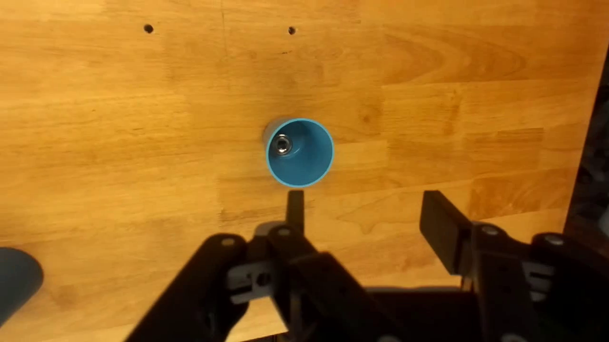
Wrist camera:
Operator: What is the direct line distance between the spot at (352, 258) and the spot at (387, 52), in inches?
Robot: 11.9 in
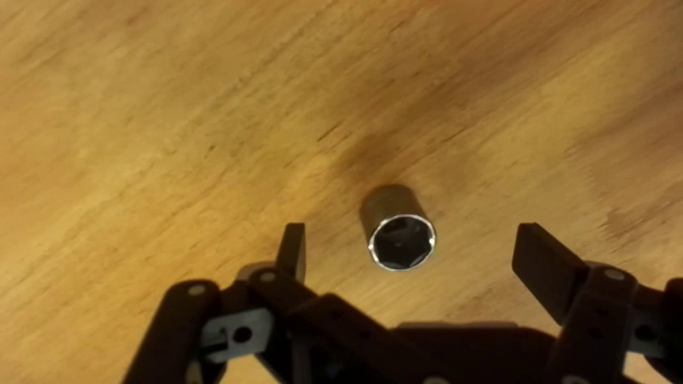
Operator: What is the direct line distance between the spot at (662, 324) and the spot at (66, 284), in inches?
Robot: 8.9 in
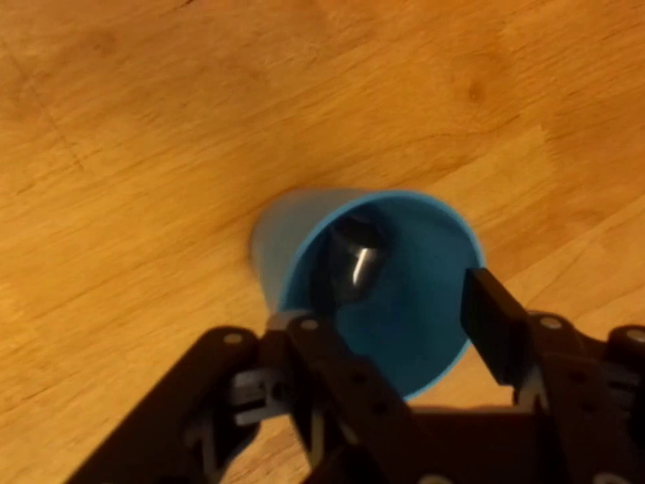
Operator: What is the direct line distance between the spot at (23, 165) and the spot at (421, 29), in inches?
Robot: 7.0 in
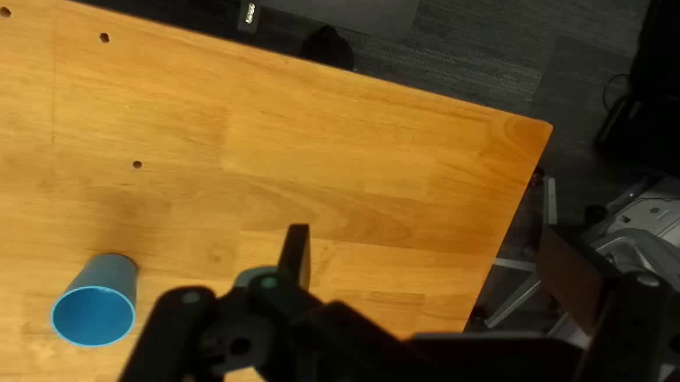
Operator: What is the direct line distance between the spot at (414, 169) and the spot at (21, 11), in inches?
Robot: 17.2 in
